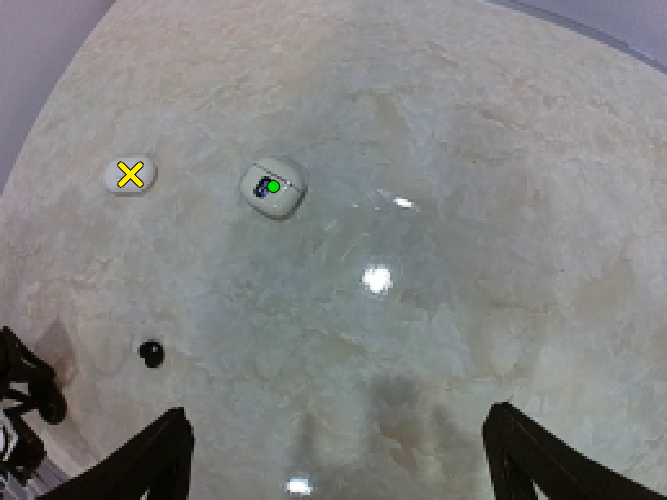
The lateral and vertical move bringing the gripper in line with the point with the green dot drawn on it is 5.1 centimeters to the left and 1.2 centimeters up.
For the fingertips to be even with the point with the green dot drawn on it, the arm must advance 22.2 centimeters.
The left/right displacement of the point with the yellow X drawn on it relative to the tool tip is 21.1 centimeters to the left.
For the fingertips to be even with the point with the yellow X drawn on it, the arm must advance 26.3 centimeters.
